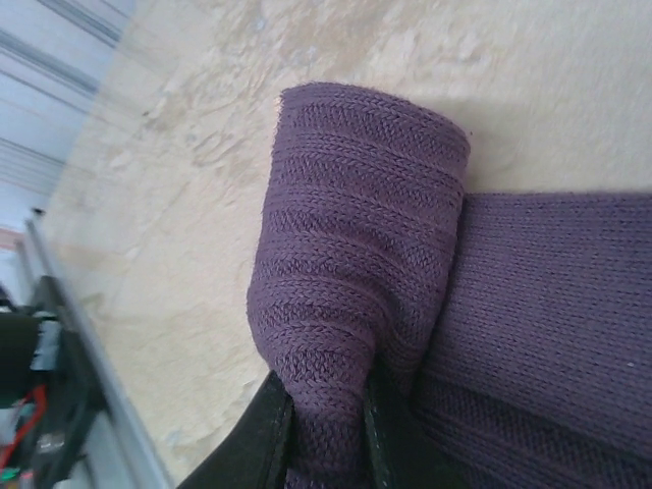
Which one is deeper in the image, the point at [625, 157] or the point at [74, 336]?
It's the point at [74, 336].
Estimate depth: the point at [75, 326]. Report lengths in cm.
Around 28.4 centimetres.
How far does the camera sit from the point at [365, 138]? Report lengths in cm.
The camera is 8.5 centimetres from the point at [365, 138].
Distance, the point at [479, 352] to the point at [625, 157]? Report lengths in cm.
I'd say 5.3 centimetres.
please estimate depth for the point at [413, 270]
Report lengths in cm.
The point at [413, 270] sits about 8.7 centimetres away.
